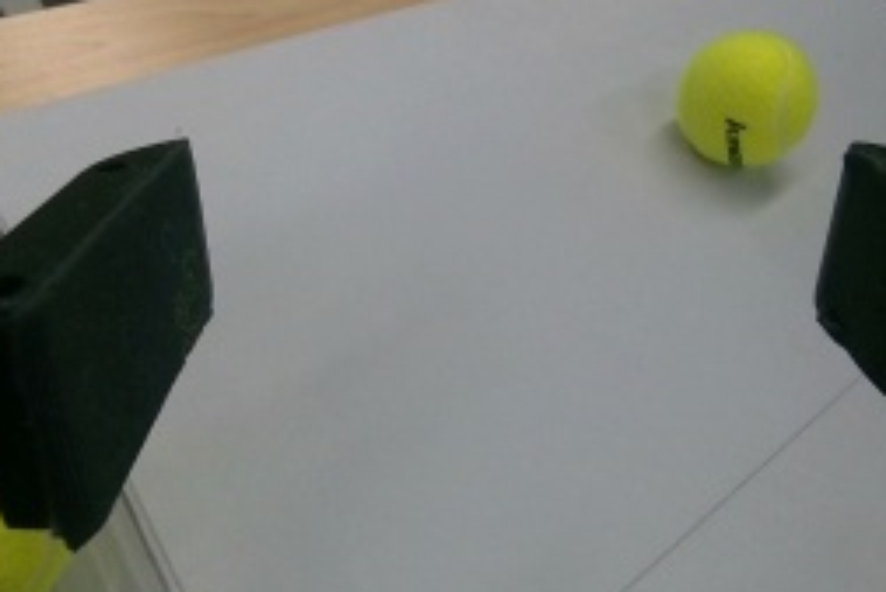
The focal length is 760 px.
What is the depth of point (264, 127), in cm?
34.9
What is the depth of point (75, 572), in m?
0.212
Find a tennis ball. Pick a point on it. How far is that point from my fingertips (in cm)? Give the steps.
Where the fingertips would meet: pixel (499, 215), depth ~ 10.8 cm
Tennis ball: pixel (747, 99), depth ~ 35.0 cm
Forward = object depth - fingertip depth = 35.0 - 10.8 = 24.2 cm
Right of the fingertips ~ 12.5 cm
Down from the fingertips ~ -6.4 cm
Total distance = sqrt(forward**2 + right**2 + down**2) = sqrt(24.2**2 + 12.5**2 + (-6.4)**2) = 28.0 cm
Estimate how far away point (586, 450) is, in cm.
26.8
